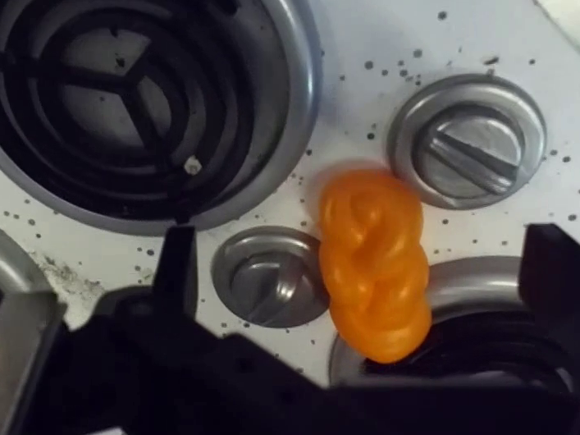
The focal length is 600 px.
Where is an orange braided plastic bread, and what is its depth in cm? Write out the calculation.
Pixel: (374, 265)
Edges: (363, 167), (385, 364)
Size in the image = √((385 − 363)² + (364 − 167)²) = 198 px
Physical size ≈ 7.5 cm
Depth = focal length × physical size ÷ size in the image = 600 × 7.5 ÷ 198 = 22.7 cm
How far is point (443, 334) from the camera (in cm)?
24.5
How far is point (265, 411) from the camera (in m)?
0.08
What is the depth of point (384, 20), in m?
0.20
